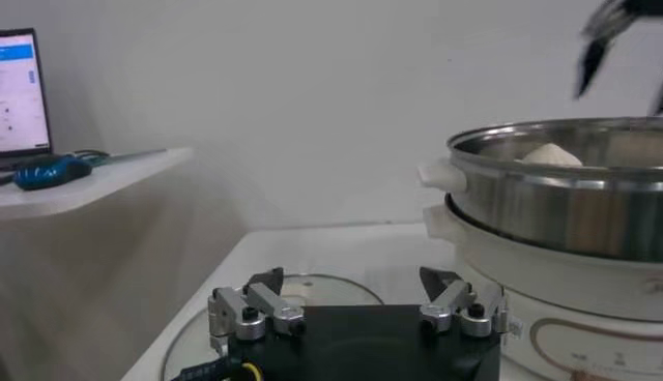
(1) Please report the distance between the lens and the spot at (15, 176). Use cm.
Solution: 41.8
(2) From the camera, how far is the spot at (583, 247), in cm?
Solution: 26.7
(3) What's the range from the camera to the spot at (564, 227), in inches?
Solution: 10.7
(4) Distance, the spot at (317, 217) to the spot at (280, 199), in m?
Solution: 0.093
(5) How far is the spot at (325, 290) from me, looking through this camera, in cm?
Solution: 51.3
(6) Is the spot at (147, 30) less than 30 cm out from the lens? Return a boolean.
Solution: false
